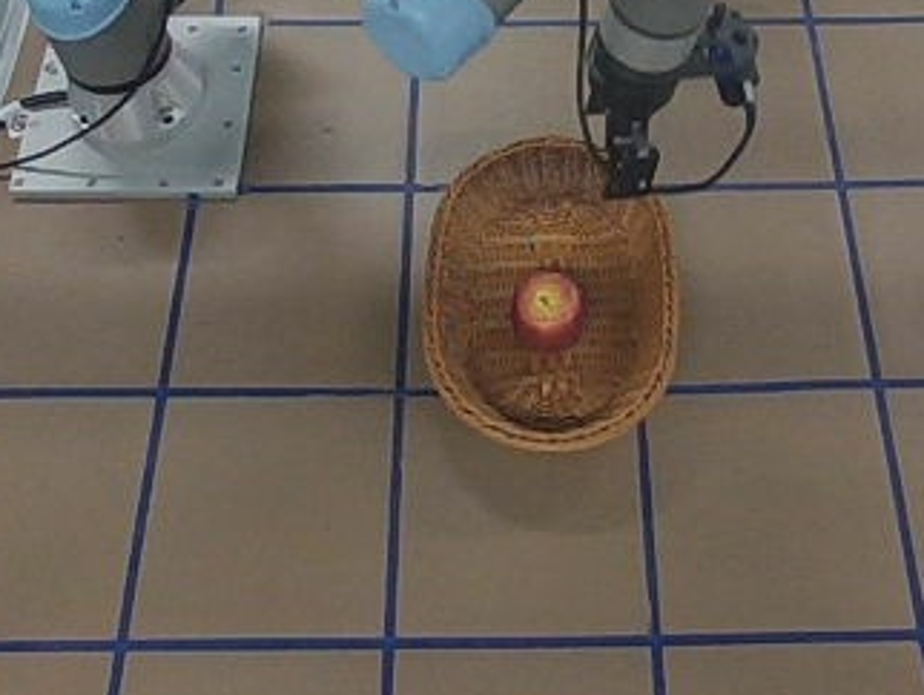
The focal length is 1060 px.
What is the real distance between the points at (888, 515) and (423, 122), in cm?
64.7
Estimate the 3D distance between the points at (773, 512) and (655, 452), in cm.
12.2
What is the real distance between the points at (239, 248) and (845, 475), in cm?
66.6
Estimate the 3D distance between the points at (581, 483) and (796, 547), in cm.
20.7
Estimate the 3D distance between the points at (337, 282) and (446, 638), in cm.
38.0
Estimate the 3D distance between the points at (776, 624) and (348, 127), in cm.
69.4
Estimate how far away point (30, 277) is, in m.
1.128
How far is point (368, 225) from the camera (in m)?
1.158
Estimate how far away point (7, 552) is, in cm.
98.9
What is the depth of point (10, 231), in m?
1.155
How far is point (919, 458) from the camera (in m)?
1.026
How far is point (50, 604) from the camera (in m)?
0.963
